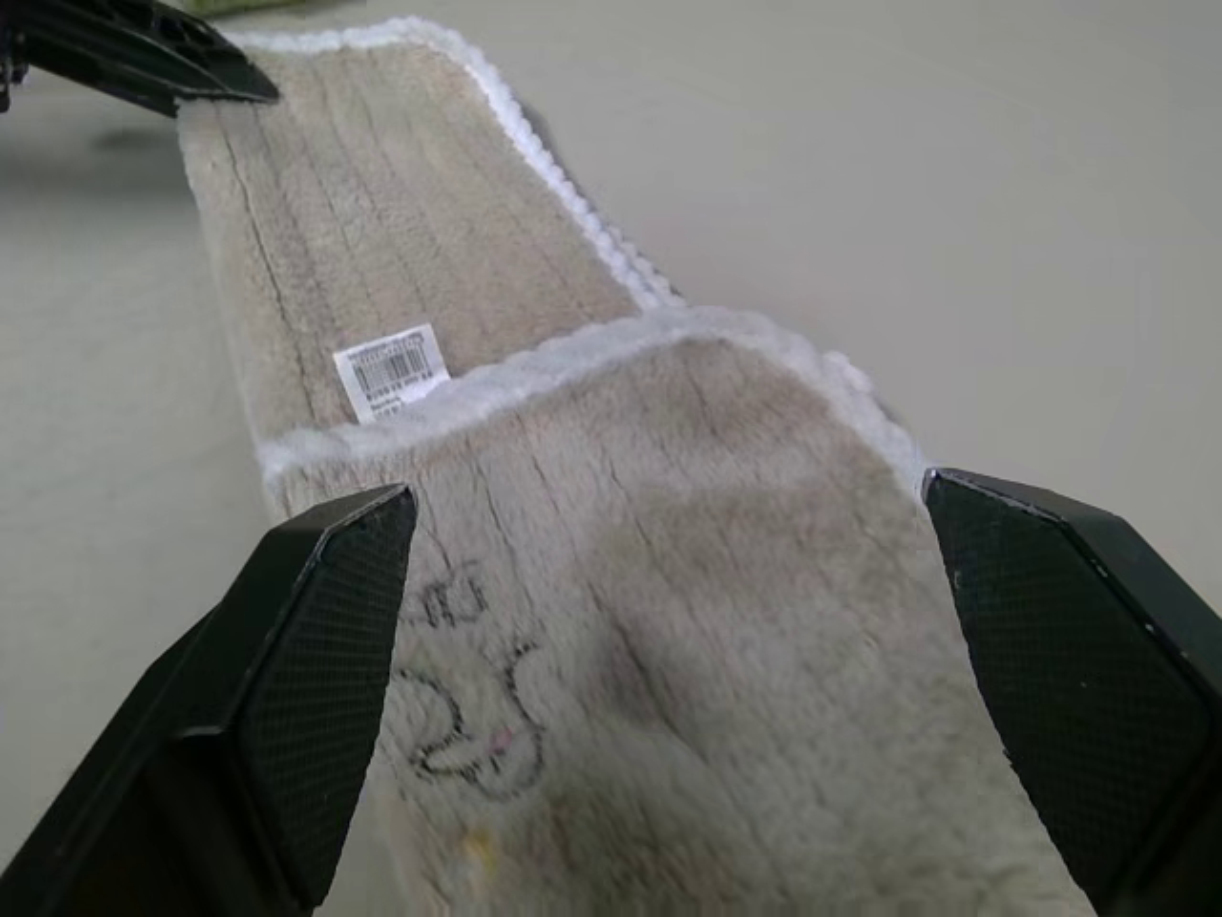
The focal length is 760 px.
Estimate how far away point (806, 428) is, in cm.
16.2
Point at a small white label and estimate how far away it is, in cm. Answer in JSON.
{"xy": [388, 373], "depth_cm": 17.5}
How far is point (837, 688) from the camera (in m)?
0.124
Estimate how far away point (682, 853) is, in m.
0.109
